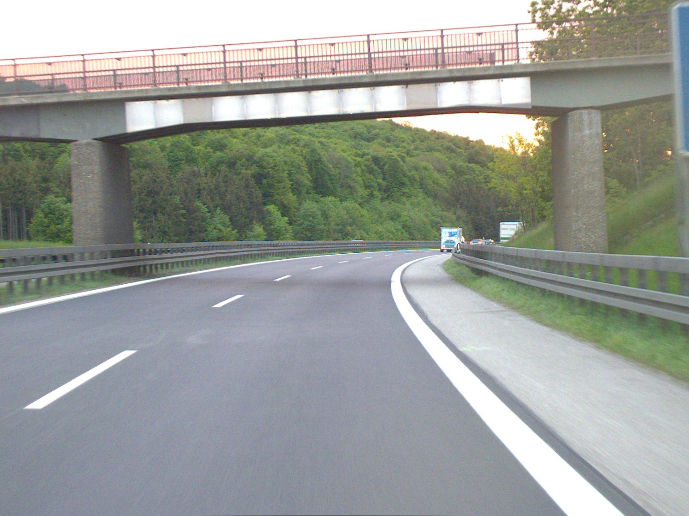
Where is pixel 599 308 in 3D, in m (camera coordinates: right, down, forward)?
(4.32, 0.84, 25.07)

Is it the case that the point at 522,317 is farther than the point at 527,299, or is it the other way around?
the point at 527,299

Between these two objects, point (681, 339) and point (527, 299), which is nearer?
point (681, 339)

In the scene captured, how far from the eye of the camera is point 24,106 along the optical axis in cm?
4653

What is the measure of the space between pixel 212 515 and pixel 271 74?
38.2m

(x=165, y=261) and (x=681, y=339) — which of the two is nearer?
(x=681, y=339)

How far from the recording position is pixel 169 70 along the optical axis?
4592 cm

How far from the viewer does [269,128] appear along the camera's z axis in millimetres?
50480

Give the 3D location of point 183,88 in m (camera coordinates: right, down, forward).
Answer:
(-4.97, -5.21, 45.60)

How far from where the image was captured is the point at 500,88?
147 feet

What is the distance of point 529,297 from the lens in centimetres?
3142

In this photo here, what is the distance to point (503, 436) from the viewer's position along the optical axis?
11.3 meters

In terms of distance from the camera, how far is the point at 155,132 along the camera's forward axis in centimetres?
4777

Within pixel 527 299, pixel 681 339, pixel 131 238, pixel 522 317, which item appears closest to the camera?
pixel 681 339

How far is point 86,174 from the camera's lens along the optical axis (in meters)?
46.2

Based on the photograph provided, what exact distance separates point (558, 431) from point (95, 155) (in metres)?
36.2

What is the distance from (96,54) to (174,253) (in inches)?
478

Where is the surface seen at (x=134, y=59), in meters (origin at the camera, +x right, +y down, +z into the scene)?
(-6.58, -6.20, 46.09)

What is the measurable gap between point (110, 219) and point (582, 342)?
27597 mm

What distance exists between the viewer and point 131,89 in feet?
151

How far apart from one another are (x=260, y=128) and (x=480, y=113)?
7.50 metres

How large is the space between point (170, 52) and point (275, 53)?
10.9 feet

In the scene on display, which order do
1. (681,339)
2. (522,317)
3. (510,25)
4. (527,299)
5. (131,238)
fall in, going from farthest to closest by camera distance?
1. (131,238)
2. (510,25)
3. (527,299)
4. (522,317)
5. (681,339)
